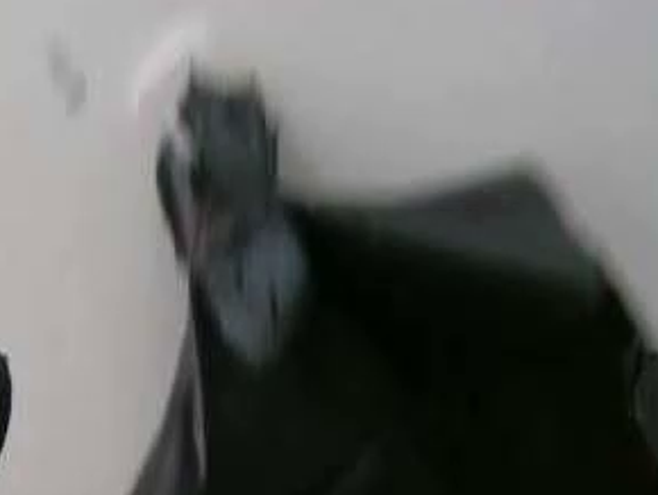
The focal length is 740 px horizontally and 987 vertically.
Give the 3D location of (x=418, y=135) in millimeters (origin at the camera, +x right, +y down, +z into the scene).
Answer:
(45, -43, 400)

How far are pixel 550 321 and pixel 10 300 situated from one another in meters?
0.31

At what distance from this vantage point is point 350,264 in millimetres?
380

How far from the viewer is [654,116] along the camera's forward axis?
1.272 ft

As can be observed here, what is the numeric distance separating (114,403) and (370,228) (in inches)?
7.17

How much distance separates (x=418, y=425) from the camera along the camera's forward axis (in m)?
0.39

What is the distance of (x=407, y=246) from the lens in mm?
372

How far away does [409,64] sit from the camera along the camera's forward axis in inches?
15.61

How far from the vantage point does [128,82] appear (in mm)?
413

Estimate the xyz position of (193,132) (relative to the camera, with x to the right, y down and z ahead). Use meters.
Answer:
(-0.071, -0.044, 0.385)

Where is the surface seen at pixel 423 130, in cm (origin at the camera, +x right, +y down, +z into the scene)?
(4.7, -4.4, 40.0)

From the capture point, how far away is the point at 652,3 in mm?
382

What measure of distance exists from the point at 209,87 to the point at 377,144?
3.62 inches

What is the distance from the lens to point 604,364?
0.35m

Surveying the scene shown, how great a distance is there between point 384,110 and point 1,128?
8.79 inches

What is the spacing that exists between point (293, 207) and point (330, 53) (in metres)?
0.06

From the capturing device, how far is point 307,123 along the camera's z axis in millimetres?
406

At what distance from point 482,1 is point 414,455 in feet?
0.57
